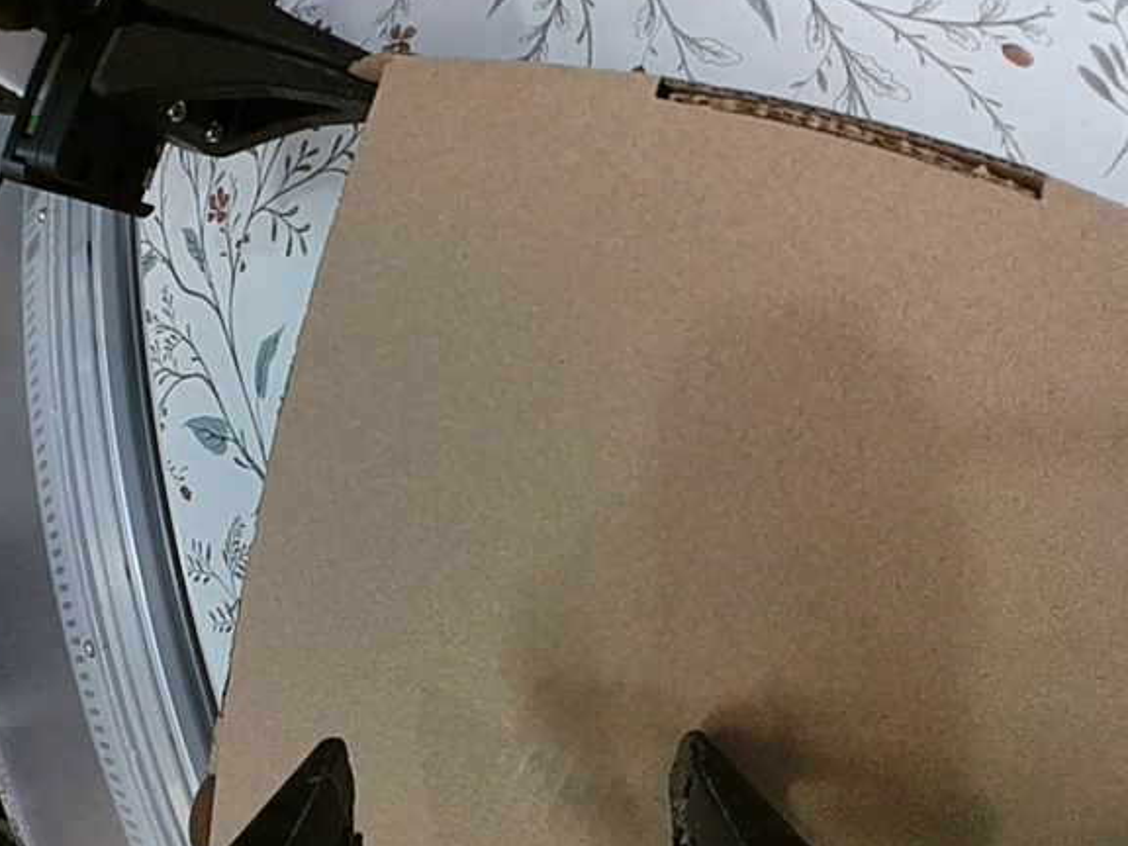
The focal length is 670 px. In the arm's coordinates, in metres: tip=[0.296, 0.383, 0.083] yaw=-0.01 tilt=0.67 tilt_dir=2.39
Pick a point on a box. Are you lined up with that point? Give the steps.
Box: pixel (711, 414)
Going straight down, the gripper lands at: (551, 737)
Gap right in the image ≈ 0.026 m
Gap up in the image ≈ 0.053 m
Image right, in the arm's axes = (cos(yaw), sin(yaw)) = (cos(-0.01), sin(-0.01)) = (1.000, -0.010)
Image up, in the arm's axes = (-sin(yaw), cos(yaw)) = (0.010, 1.000)
Move = gap right × image right + gap up × image up = 0.026 × (1.000, -0.010) + 0.053 × (0.010, 1.000) = (0.027, 0.053) m
New position = tip + move = (0.296, 0.383) + (0.027, 0.053) = (0.323, 0.436) m
Length of the move = √(0.027² + 0.053²) = 0.059 m
Lined up (within 0.02 m)? 0.059 ≥ 0.02, so no
